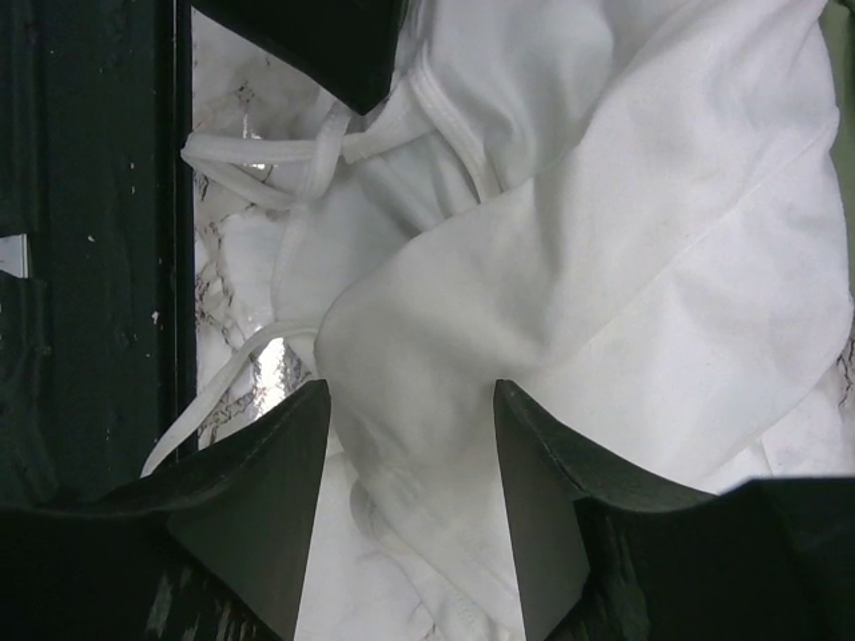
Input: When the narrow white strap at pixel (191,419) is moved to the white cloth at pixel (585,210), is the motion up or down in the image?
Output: up
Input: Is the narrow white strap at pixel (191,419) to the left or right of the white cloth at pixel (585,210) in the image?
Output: left
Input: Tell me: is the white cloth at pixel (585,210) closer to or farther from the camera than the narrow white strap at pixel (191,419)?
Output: closer
